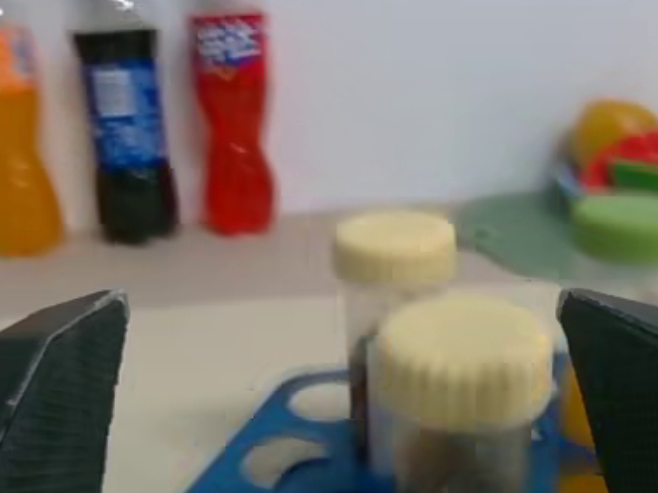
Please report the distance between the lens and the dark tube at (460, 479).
13.8 cm.
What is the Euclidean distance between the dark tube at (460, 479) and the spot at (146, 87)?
45.2 cm.
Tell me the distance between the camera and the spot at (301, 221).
60.1 cm.
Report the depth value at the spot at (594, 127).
60.1 cm.
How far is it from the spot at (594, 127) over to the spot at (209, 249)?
33.9 cm.
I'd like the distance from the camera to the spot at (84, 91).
52.4 cm.
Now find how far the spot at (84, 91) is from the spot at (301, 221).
20.7 cm.
